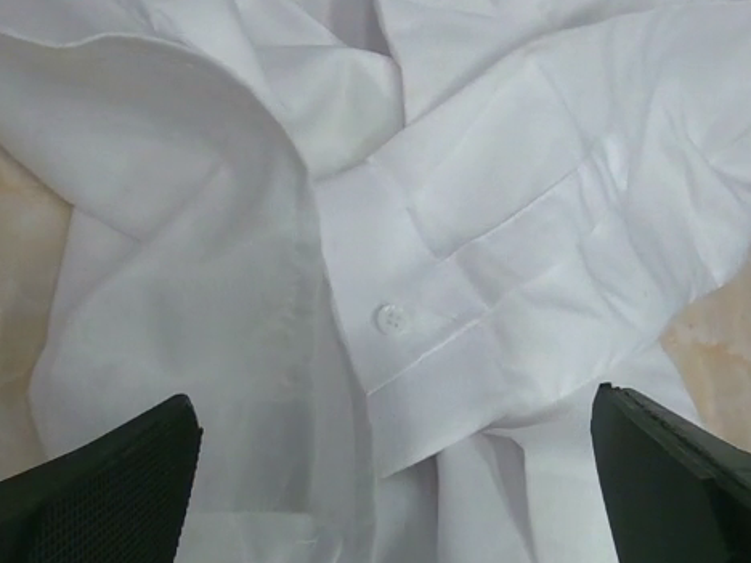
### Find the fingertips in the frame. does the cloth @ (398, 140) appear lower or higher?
Higher.

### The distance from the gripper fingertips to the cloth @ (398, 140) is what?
12.4 centimeters.

